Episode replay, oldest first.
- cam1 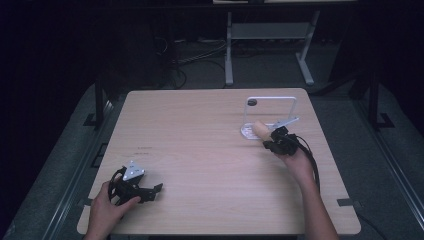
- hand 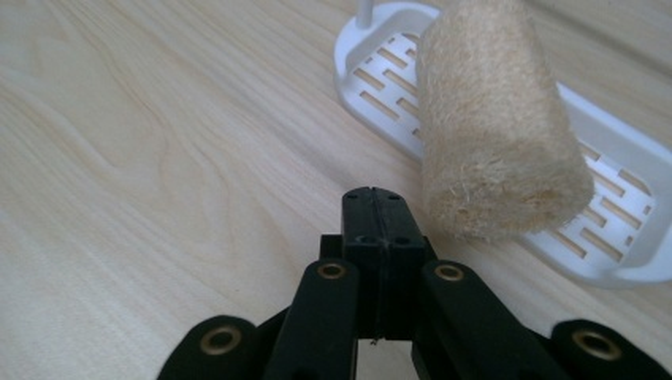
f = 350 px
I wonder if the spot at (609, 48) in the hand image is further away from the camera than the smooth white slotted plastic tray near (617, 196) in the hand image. yes
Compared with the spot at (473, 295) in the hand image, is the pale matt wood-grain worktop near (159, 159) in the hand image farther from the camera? yes
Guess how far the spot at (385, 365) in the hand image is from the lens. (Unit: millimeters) 112
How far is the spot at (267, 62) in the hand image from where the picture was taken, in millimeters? 174
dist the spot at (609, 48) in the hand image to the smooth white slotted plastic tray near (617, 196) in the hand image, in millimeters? 87
